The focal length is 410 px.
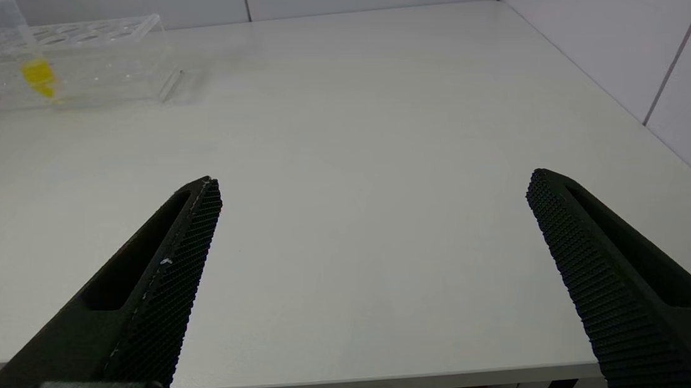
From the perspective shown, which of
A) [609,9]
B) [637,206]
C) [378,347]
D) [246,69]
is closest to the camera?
[378,347]

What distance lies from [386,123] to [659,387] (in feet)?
1.218

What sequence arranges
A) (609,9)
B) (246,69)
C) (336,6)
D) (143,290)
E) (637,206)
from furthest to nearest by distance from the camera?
(336,6), (246,69), (609,9), (637,206), (143,290)

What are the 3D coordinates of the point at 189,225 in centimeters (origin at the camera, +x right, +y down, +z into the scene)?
(-3.8, 0.8, 10.0)

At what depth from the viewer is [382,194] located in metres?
0.345

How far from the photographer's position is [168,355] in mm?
85

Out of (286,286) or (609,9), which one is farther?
(609,9)

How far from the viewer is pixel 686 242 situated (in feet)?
0.935

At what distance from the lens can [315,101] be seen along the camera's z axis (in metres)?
0.472

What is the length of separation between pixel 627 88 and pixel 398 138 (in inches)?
9.37

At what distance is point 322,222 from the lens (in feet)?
1.070

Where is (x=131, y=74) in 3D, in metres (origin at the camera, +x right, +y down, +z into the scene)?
(-0.256, -0.143, 0.488)

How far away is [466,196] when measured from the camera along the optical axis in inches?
13.28

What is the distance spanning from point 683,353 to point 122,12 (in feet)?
2.671

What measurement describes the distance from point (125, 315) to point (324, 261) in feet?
0.747

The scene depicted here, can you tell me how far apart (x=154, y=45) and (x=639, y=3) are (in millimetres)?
514

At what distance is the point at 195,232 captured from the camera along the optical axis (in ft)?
0.338

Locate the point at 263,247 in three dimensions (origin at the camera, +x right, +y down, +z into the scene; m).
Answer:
(-0.063, 0.041, 0.312)

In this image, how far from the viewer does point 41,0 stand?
2.146ft

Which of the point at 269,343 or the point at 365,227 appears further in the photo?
the point at 365,227

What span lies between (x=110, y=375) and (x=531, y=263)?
279mm

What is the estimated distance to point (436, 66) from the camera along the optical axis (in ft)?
1.706
